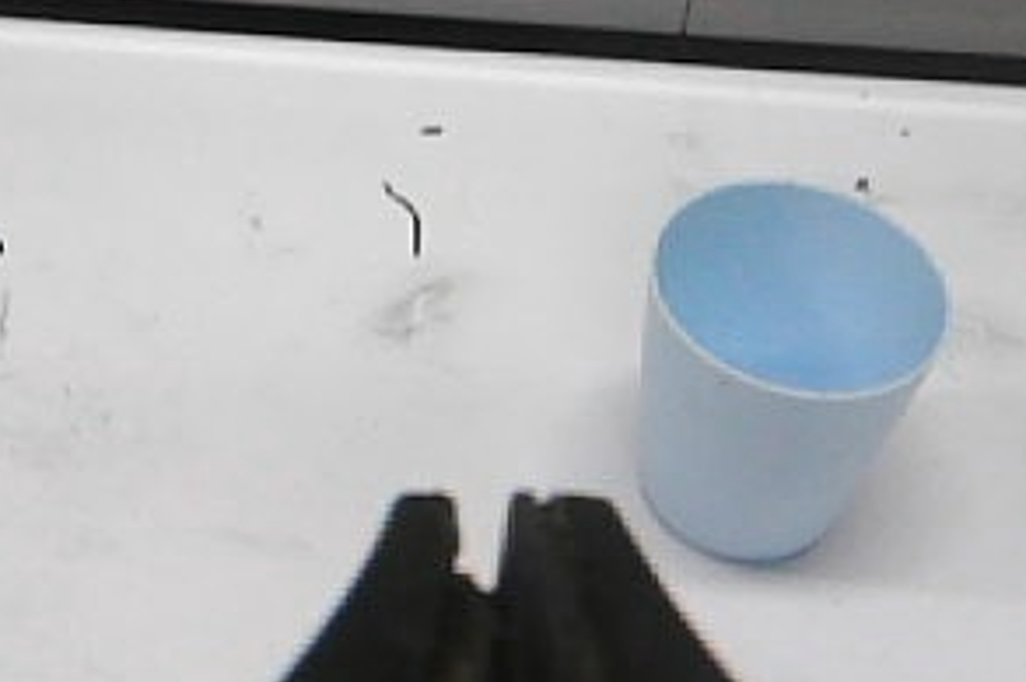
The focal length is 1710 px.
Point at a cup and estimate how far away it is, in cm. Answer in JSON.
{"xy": [793, 323], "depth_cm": 47.8}
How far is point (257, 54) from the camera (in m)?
0.600
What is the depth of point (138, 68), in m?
0.587
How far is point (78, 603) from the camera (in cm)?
43.4
